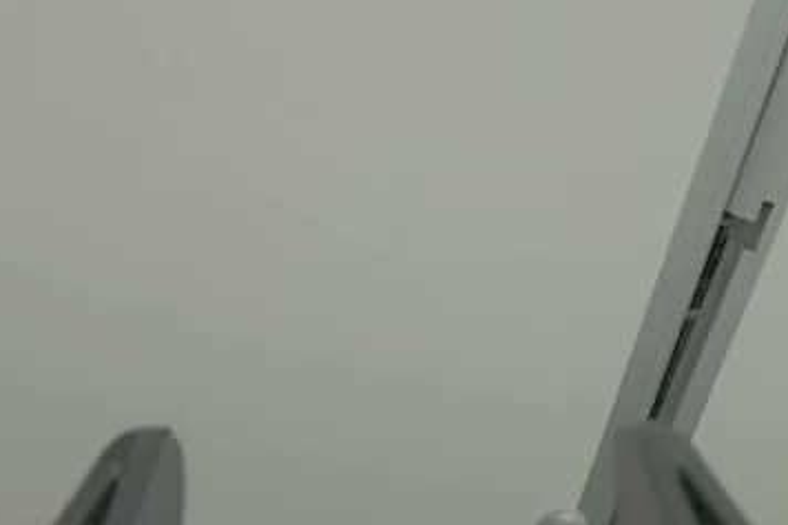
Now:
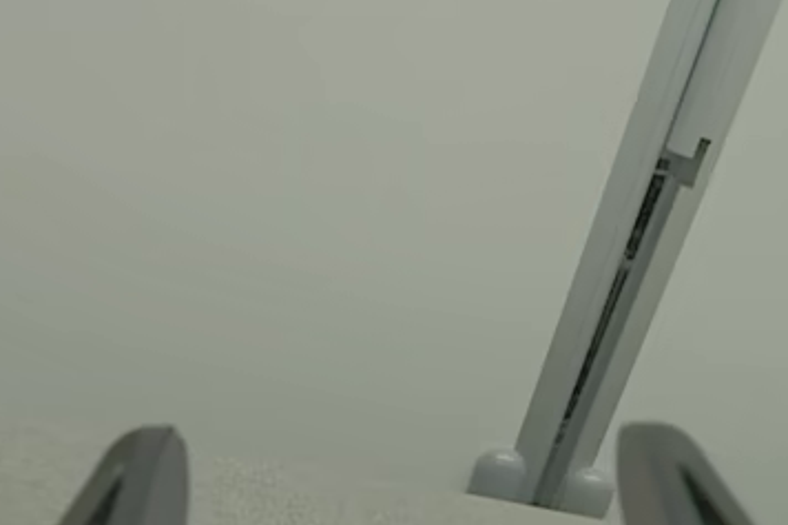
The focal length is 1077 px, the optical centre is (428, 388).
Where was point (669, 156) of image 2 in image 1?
[731, 220]
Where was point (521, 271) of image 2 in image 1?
[582, 337]
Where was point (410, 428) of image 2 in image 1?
[473, 491]
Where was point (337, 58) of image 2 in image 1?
[399, 134]
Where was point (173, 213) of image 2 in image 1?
[239, 286]
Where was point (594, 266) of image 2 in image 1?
[656, 331]
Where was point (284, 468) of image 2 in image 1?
out of view
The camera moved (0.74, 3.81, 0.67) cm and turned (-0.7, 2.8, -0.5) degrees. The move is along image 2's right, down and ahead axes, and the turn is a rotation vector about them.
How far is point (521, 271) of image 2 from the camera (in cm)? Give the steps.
In image 1: (582, 337)
Lens distortion: small
Corrected for the turn = (582, 337) rotated by (0.7, -2.8, 0.5) degrees = (529, 325)
Shift in y = 325 - 271 = 54 px
Pixels from centre = 325 - 388 = -63 px
Depth = (focal length * move down - pixels from centre * move ahead) / shift = (1077 * 3.81 - (-63) * 0.67) / 54 = (4103.37 - (-42.21)) / 54 = 4145.58 / 54 = 76.8 cm
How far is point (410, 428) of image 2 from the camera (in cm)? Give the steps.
In image 1: (473, 491)
Lens distortion: small
Corrected for the turn = (473, 491) rotated by (0.7, -2.8, 0.5) degrees = (419, 478)
Shift in y = 478 - 428 = 50 px
Pixels from centre = 478 - 388 = 90 px
Depth = (focal length * move down - pixels from centre * move ahead) / shift = (1077 * 3.81 - 90 * 0.67) / 50 = (4103.37 - 60.3) / 50 = 4043.07 / 50 = 80.9 cm
